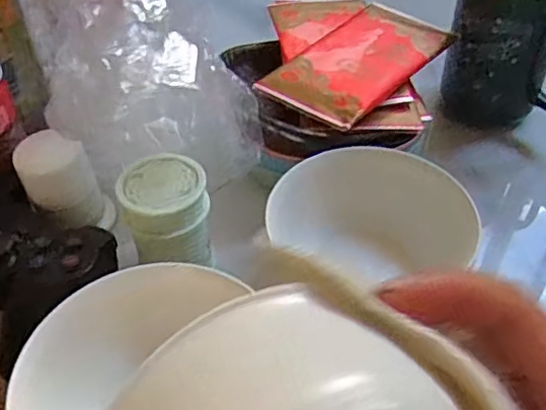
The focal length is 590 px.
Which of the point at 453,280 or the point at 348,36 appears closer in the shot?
the point at 453,280

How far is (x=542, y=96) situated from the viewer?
1.529 feet

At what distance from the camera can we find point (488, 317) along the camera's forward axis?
0.552 ft

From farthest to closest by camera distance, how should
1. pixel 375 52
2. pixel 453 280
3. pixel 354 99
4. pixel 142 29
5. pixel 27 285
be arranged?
pixel 375 52
pixel 354 99
pixel 27 285
pixel 142 29
pixel 453 280

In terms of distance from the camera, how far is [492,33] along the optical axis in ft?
1.410

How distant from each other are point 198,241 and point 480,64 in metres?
0.258

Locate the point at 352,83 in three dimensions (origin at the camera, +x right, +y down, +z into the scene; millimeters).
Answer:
(51, -79, 385)

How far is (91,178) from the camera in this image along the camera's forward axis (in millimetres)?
395

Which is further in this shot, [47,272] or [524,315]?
[47,272]

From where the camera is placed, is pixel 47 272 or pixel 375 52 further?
pixel 375 52

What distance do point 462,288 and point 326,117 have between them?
21.7 centimetres

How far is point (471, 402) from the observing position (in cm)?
14.3

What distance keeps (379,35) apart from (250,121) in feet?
0.422

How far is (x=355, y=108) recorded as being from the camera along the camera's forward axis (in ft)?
1.211

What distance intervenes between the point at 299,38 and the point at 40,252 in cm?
23.9

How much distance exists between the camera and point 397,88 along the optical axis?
0.391 meters

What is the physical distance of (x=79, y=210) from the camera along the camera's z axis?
0.385 m

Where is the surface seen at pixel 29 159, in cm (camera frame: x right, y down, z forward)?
(-15.1, -2.8, 37.2)

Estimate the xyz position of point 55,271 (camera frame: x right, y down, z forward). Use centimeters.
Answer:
(-12.0, 3.7, 33.1)

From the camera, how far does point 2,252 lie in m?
0.335

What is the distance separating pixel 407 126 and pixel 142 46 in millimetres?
181

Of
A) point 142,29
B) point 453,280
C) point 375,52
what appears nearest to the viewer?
point 453,280

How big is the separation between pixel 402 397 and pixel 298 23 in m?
0.371
